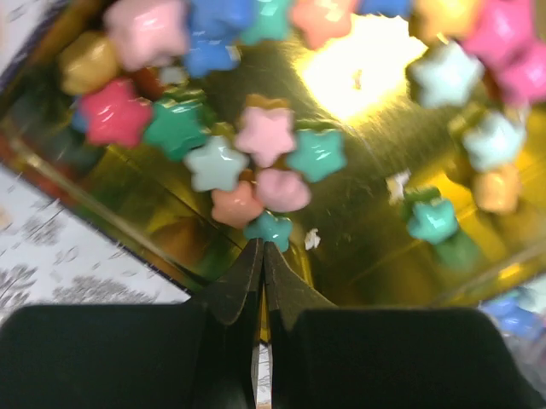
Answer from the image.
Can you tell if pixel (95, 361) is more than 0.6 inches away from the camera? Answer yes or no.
yes
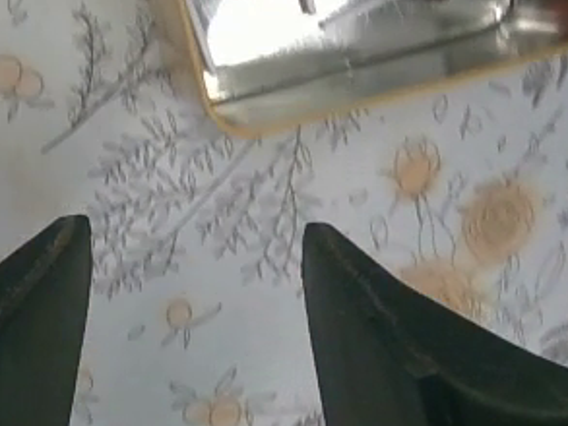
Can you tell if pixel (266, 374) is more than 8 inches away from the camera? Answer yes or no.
yes
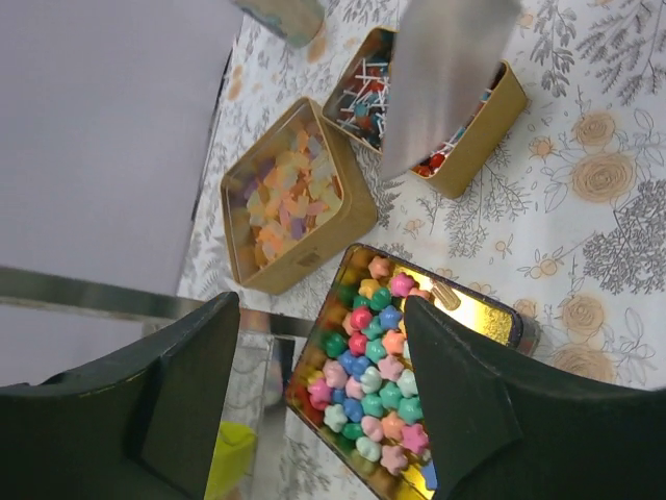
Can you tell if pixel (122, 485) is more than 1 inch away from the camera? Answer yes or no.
yes
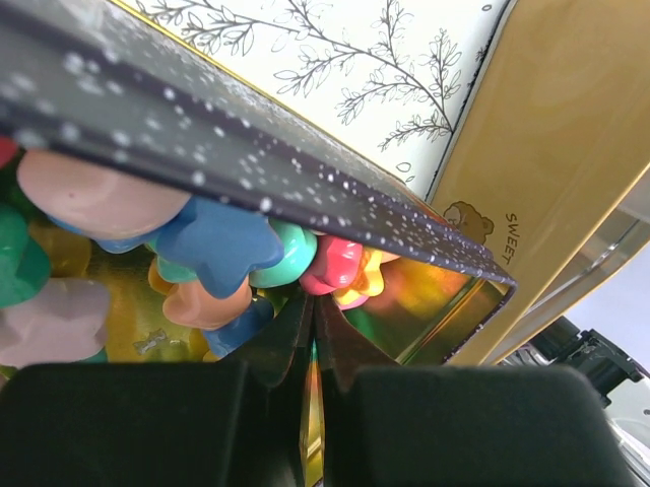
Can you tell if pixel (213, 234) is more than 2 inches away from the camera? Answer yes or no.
yes
